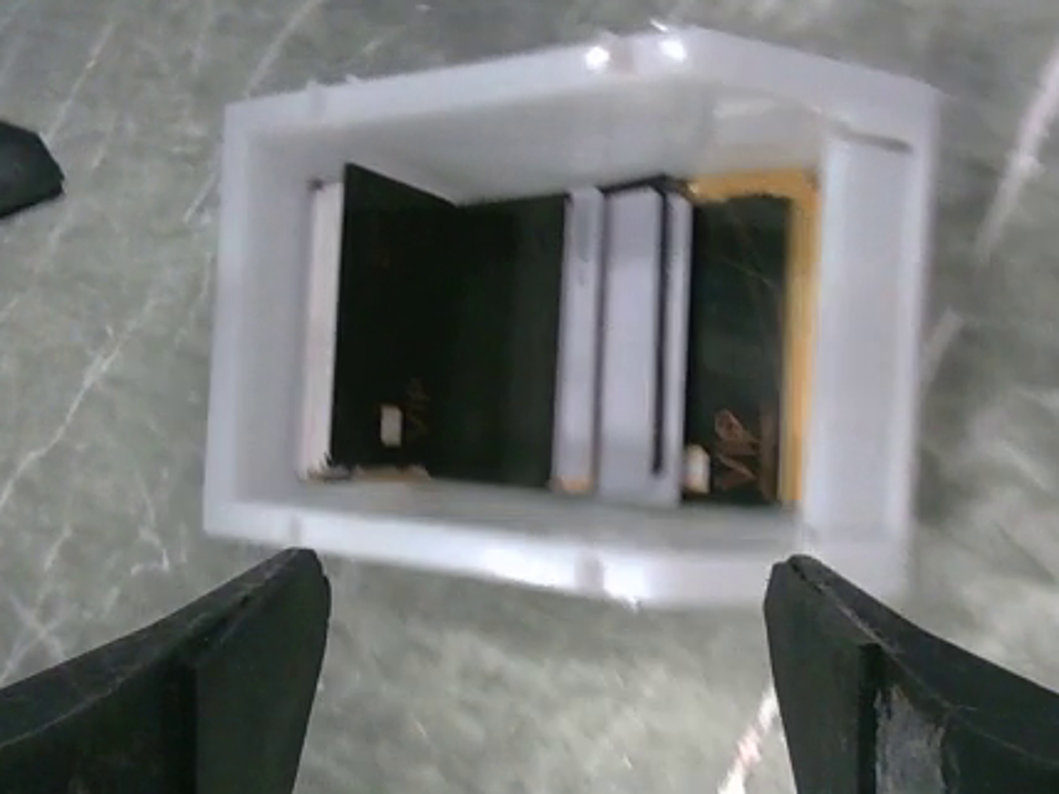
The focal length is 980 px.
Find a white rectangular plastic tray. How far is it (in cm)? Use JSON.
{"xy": [689, 100], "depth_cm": 21.7}
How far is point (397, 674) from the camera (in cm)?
33.7
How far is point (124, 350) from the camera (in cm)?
41.0
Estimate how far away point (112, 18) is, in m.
0.416
